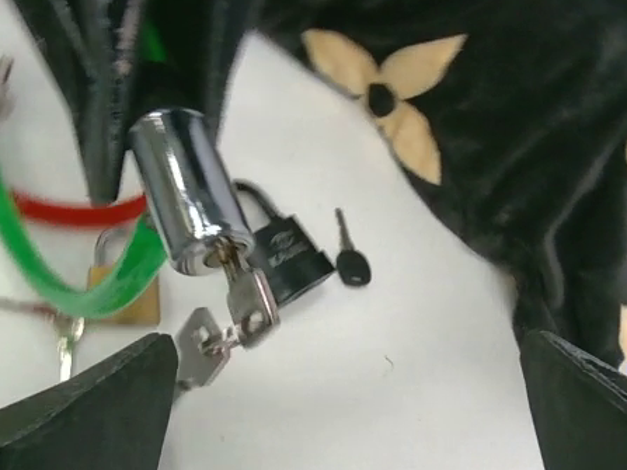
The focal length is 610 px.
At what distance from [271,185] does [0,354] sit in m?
0.20

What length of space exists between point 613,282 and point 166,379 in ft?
1.32

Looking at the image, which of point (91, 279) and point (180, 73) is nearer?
point (180, 73)

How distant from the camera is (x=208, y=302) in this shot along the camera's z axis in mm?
371

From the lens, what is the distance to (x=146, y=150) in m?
0.16

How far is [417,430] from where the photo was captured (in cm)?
40.8

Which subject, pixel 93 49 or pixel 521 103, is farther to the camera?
pixel 521 103

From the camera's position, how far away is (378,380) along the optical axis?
410 millimetres

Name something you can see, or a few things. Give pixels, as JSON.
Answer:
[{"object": "red cable", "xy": [31, 206]}]

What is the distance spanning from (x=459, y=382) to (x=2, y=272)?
313 mm

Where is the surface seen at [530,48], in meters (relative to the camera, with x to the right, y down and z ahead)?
(0.155, -0.132, 0.430)

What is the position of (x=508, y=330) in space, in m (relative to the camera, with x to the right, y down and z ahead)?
(0.166, 0.081, 0.502)

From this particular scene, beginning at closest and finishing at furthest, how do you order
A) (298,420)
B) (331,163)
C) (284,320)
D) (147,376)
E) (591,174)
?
(147,376) → (298,420) → (284,320) → (591,174) → (331,163)

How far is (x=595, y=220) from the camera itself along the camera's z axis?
1.460ft

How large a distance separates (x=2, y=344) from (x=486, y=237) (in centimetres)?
36.1

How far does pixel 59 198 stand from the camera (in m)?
0.35

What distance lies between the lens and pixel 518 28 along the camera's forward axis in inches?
16.88

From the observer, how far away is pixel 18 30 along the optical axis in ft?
1.27
